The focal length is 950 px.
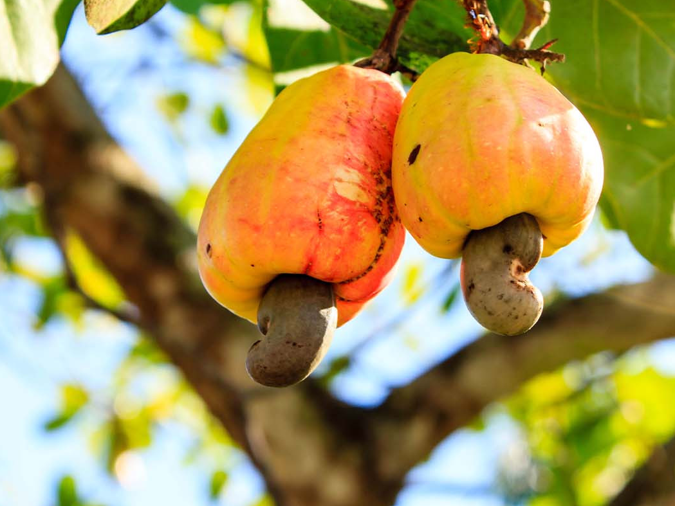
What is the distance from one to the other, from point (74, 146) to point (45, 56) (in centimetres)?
166

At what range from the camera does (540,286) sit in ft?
8.01

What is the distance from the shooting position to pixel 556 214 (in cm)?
75

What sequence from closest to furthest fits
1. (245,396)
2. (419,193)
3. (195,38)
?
(419,193), (245,396), (195,38)

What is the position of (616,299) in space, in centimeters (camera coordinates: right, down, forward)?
(77, 13, 259)

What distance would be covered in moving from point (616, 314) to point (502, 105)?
198cm

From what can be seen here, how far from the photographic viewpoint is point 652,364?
12.4 ft

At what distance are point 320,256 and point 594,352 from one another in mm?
2034

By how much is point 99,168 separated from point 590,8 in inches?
73.2

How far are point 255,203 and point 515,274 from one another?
22 centimetres

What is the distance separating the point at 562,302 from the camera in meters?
2.69

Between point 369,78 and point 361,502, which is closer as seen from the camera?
point 369,78

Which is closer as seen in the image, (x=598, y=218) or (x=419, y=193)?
(x=419, y=193)

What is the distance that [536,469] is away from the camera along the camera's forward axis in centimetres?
359

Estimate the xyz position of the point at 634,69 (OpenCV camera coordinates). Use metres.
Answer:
(0.33, -0.20, 1.04)

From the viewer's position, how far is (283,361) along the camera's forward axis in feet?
2.46

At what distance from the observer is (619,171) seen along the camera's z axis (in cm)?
130

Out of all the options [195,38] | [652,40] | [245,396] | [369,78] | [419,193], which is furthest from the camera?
[195,38]

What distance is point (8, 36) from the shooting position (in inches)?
40.0

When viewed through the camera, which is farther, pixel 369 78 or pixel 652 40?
pixel 652 40

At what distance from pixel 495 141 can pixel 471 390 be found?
77.4 inches

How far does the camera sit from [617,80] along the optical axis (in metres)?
1.04

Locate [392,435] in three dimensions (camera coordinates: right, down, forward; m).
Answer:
(0.15, 0.50, 2.58)
